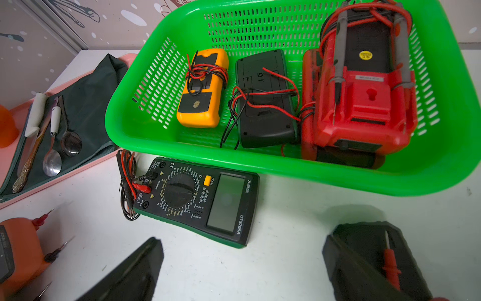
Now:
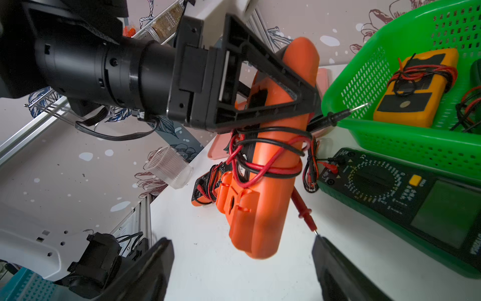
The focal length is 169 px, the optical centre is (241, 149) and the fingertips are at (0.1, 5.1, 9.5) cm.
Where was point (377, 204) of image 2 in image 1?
[184, 216]
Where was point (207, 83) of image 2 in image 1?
out of view
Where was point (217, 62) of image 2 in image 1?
out of view
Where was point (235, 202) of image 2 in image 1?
out of view
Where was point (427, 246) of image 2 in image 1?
[218, 239]
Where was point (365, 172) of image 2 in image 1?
[174, 183]
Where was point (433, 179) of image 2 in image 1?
[218, 175]
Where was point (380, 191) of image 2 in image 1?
[186, 200]
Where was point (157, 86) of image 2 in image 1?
out of view
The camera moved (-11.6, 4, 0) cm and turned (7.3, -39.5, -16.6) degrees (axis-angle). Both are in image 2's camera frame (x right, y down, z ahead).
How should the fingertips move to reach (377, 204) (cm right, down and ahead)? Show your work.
Match in image 1: (184, 216)
Lens distortion: small
Corrected for the turn = (184, 216) rotated by (-7.3, 39.5, 16.6) degrees = (283, 238)
Shift in x = 283 - 377 = -94 px
Pixels from centre = 283 - 241 = 42 px
Depth = (focal length · move right - pixels from centre · move ahead) / shift = (169 · (-11.6) - 42 · 0) / (-94) = (-1960.4 - 0) / (-94) = -1960.4 / (-94) = 20.9 cm
Right of the camera ≈ 16.9 cm
Down from the camera ≈ 6.4 cm
Offset = (right, down, depth) - fingertips = (16.9, 6.4, 20.9) - (0.1, 5.1, 9.5) = (16.8, 1.3, 11.4) cm
Would the fingertips close on that exact spot? no
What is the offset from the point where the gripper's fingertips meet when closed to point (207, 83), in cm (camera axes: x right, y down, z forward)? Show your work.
Match in image 1: out of view, so can't triangulate
Estimated depth ≈ 10.1 cm
Right of the camera ≈ -2.0 cm
Down from the camera ≈ -3.7 cm
Offset = (right, down, depth) - fingertips = (-2.0, -3.7, 10.1) - (0.1, 5.1, 9.5) = (-2.1, -8.8, 0.6) cm
Would the fingertips close on that exact spot? no
